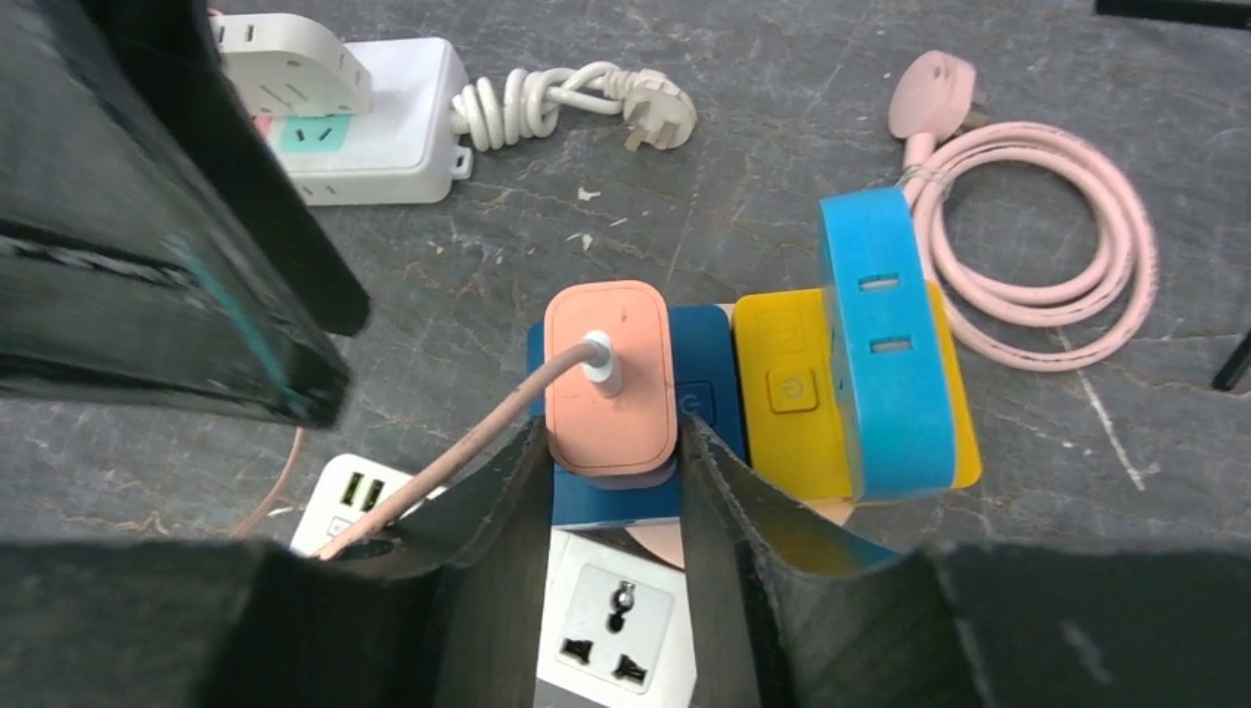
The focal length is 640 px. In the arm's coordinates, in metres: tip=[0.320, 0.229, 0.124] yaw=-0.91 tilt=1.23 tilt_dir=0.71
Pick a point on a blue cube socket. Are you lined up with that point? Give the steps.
Blue cube socket: pixel (587, 508)
Where the gripper would land if it went straight down: (615, 427)
Error right in the image: about -0.011 m
Error up in the image: about -0.016 m
Image right, in the arm's axes = (cos(yaw), sin(yaw)) = (cos(-0.91), sin(-0.91)) = (0.614, -0.790)
Image up, in the arm's axes = (-sin(yaw), cos(yaw)) = (0.790, 0.614)
Move = error right * image right + error up * image up = -0.011 * (0.614, -0.790) + (-0.016) * (0.790, 0.614) = (-0.019, -0.001) m
Goal = tip + move = (0.320, 0.229) + (-0.019, -0.001) = (0.301, 0.228) m
Length of the move = sqrt((-0.019)^2 + (-0.001)^2) = 0.019 m
Lined up (within 0.02 m)? 0.019 < 0.02, so yes
